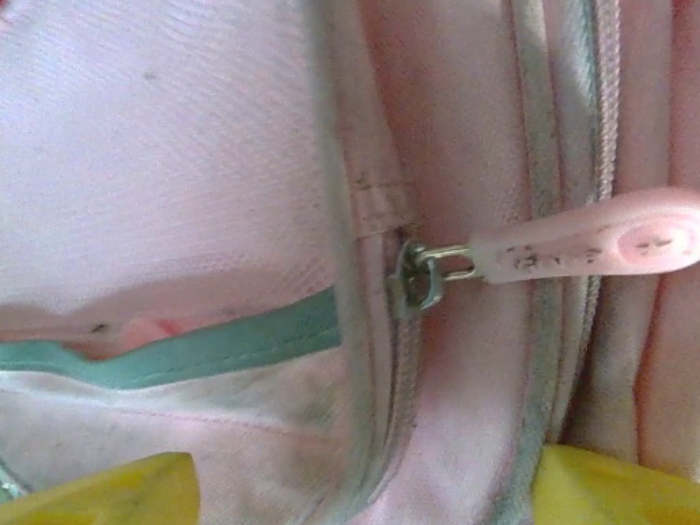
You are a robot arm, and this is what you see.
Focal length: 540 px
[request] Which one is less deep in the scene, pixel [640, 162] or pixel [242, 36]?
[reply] Of the two, pixel [640, 162] and pixel [242, 36], the one nearest the camera is pixel [640, 162].
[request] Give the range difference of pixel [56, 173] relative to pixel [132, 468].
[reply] Pixel [56, 173] is more remote from the camera than pixel [132, 468] by 6.9 cm.
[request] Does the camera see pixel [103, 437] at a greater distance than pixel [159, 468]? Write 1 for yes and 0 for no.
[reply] 1
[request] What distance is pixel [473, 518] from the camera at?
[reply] From the lens, pixel [473, 518] is about 9.5 cm away.
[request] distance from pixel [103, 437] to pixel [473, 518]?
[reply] The direct distance between pixel [103, 437] and pixel [473, 518] works out to 10.6 cm.
